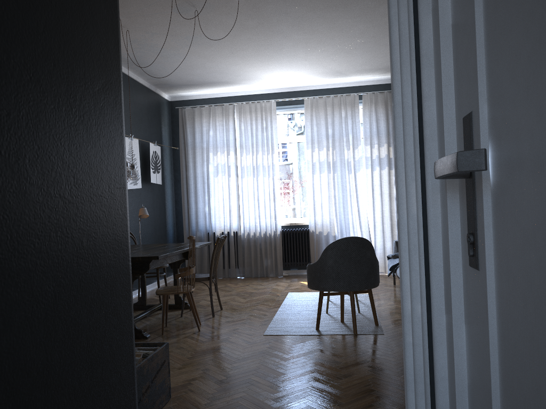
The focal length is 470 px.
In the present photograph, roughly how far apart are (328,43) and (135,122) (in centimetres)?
281

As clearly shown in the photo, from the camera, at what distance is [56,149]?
1587 millimetres

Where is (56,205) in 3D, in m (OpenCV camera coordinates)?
(-0.72, -0.02, 1.57)

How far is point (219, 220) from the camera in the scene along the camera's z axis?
24.9ft

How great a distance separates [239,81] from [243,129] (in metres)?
0.78

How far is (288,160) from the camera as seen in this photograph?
25.6ft

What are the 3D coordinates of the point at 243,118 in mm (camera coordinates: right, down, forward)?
(-468, -1480, 7469)

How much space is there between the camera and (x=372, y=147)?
23.6 feet

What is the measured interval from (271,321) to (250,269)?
3.09 meters

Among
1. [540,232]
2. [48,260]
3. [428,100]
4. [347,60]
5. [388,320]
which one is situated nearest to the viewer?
[540,232]

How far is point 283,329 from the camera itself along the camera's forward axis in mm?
4150

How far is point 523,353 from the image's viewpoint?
0.50 meters

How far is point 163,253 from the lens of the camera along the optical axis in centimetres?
405

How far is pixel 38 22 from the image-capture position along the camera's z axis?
4.98 ft

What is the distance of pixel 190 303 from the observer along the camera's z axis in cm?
422

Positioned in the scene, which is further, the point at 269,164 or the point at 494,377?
the point at 269,164

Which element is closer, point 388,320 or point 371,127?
point 388,320

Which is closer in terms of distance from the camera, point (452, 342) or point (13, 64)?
point (452, 342)

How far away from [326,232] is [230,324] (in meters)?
3.20

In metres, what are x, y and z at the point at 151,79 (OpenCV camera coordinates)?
(-1.73, -1.89, 6.75)

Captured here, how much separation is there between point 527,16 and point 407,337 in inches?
21.3

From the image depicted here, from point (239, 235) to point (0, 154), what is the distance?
6230 millimetres

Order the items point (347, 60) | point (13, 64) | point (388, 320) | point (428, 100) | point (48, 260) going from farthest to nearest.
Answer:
point (347, 60) > point (388, 320) > point (48, 260) > point (13, 64) > point (428, 100)
